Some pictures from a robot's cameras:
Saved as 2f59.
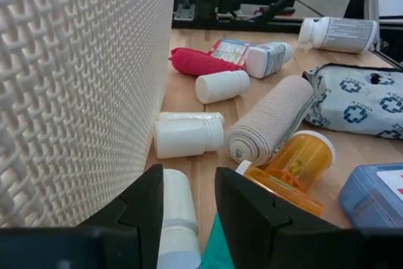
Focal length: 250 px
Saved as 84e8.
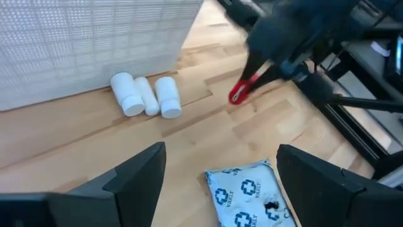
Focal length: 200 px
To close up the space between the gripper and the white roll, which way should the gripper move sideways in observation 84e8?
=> left
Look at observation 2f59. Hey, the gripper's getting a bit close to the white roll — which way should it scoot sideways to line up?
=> right
